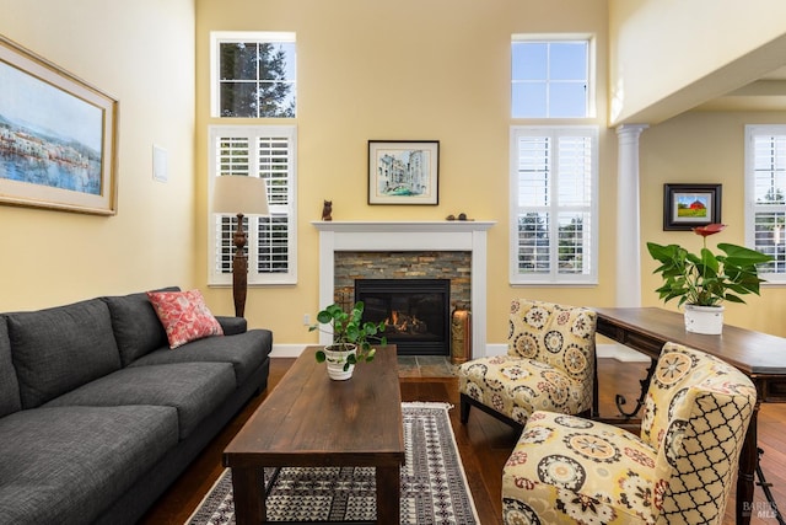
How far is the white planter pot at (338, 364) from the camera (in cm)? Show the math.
Endpoints: (339, 345), (339, 380)
Real span ≈ 18.7 cm
Span in the image = 380 - 345 = 35 px
Focal length ≈ 400 px
Distance = focal length * real span / span in the image = 400 * 18.7 / 35 = 213.7 cm
